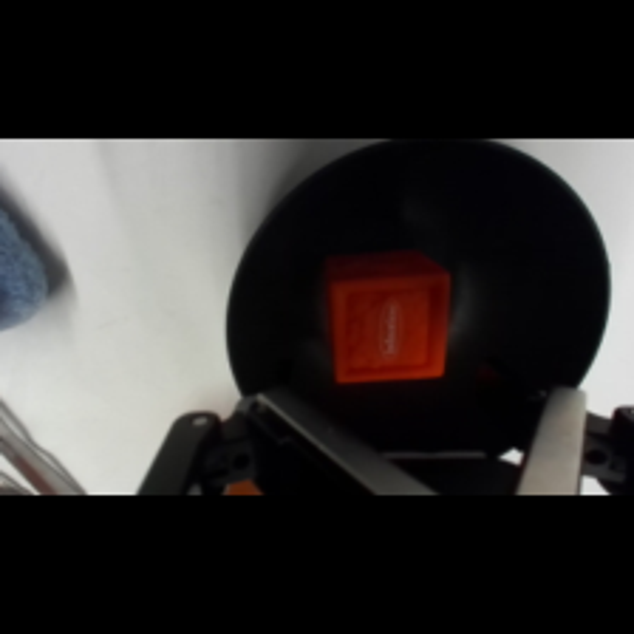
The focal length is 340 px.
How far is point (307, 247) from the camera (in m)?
0.188
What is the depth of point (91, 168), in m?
0.179
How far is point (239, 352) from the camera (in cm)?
15.6
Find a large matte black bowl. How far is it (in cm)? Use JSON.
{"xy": [284, 256], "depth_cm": 17.4}
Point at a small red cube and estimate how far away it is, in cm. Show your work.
Position in the image: (386, 318)
Edge pixels: (328, 320), (449, 313)
Apparent size = √((449 - 328)² + (320 - 313)²) = 121 px
True size ≈ 5.9 cm
Depth = focal length × true size / apparent size = 340 × 5.9 / 121 = 16.6 cm
